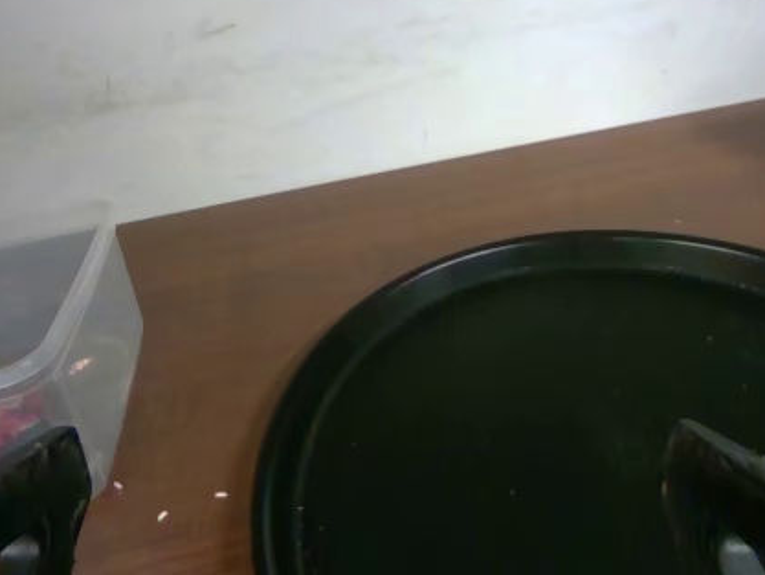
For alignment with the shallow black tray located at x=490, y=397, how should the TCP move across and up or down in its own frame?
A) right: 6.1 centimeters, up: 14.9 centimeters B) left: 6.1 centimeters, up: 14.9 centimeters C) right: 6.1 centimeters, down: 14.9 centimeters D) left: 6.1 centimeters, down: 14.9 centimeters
C
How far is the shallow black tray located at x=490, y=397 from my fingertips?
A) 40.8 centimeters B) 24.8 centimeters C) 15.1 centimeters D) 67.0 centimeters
B
